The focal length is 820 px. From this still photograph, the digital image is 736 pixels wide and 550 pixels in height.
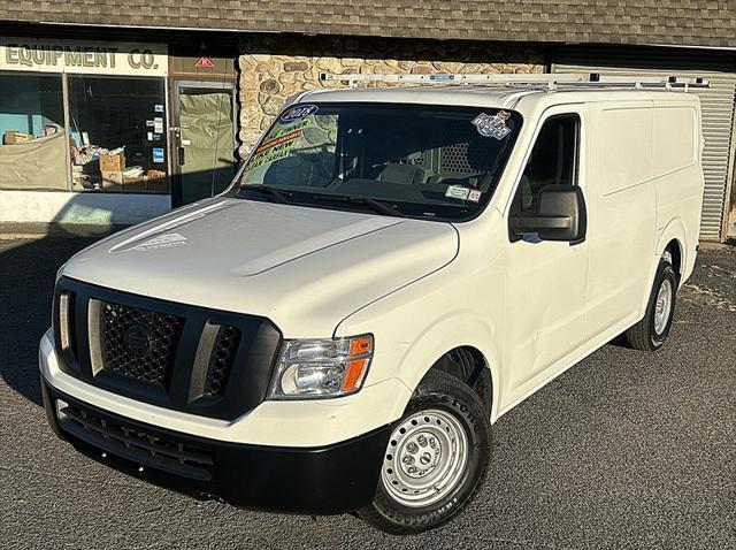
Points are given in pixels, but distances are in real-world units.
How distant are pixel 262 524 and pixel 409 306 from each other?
1315 mm

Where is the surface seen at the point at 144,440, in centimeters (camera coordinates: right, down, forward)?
(-93, 69, 343)

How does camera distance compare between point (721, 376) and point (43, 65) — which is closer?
point (721, 376)

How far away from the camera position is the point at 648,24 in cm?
1090

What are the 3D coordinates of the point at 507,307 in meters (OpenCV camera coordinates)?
(0.71, 0.17, 4.14)

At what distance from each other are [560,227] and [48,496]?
2865mm

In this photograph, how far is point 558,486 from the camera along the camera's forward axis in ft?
14.1

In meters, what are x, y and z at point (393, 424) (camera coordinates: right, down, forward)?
(0.11, 0.61, 3.38)

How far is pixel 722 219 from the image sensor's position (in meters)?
12.0

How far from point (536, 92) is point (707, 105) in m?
8.16

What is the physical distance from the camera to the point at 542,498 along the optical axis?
4160 mm

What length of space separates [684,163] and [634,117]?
1.32 metres

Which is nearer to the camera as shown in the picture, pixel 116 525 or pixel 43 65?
pixel 116 525

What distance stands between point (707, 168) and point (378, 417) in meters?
10.1

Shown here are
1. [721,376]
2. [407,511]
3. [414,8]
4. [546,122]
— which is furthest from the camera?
[414,8]

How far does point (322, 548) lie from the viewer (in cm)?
368

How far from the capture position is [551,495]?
420cm

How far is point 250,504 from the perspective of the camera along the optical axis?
324cm

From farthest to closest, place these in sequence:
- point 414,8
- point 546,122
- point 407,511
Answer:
1. point 414,8
2. point 546,122
3. point 407,511

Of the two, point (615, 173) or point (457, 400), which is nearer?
point (457, 400)

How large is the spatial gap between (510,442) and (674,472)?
908mm

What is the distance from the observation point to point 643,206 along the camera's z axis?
5.67m

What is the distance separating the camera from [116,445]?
351 cm
